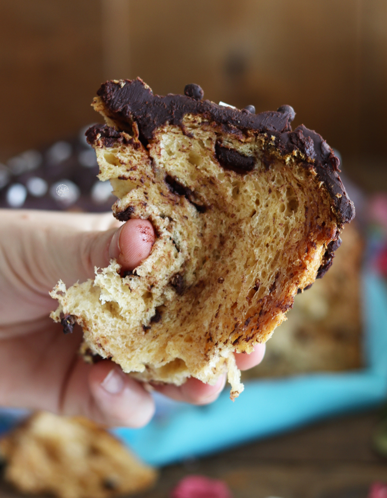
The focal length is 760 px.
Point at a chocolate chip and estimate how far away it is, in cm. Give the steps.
Location: (234, 160)
Edges: (215, 151), (253, 167)
Span in the image = √((253 - 215)² + (167 - 151)²) = 41 px
Real span ≈ 1.3 cm
Depth = focal length × real span / span in the image = 760 × 1.3 / 41 = 24.1 cm
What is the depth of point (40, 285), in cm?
28.8
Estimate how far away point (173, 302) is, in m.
0.253
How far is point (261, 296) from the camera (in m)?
0.238
